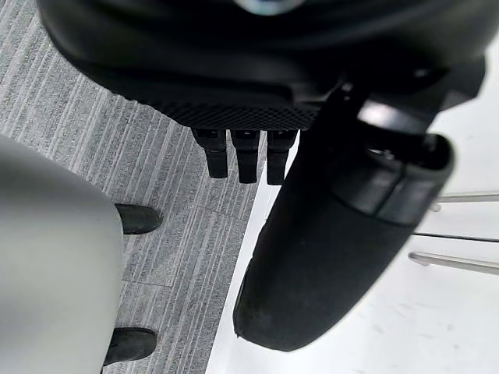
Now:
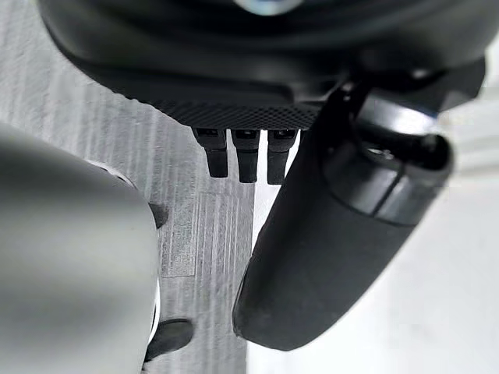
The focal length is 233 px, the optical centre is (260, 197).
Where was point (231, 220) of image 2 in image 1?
[220, 239]
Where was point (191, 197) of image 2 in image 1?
[188, 209]
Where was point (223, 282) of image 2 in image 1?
[198, 299]
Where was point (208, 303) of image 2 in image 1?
[178, 317]
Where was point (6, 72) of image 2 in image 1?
[42, 52]
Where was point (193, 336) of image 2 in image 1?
[155, 349]
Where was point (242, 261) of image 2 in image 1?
[221, 281]
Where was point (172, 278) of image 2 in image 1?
[149, 285]
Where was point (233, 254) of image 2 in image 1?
[215, 273]
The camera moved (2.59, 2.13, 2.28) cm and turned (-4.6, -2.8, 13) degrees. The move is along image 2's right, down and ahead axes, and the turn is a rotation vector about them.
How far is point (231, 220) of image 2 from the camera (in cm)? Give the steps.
In image 1: (220, 239)
Lens distortion: small
With the camera's turn undone = (220, 239) rotated by (4.6, 2.8, -13) degrees = (240, 226)
Disparity in x = 240 − 231 = 9 px, too small to triangulate
Estimated depth ≈ 66.2 cm
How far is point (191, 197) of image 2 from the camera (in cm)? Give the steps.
In image 1: (188, 209)
Lens distortion: small
With the camera's turn undone = (188, 209) rotated by (4.6, 2.8, -13) degrees = (203, 205)
Disparity in x = 203 − 191 = 12 px
Pixels from centre = 203 − 260 = -57 px
Depth = (focal length × move right − pixels from centre × move ahead) / disparity = (233 × 2.59 − (-57) × 2.28) / 12 = (603.47 − (-129.96)) / 12 = 733.43 / 12 = 61.1 cm
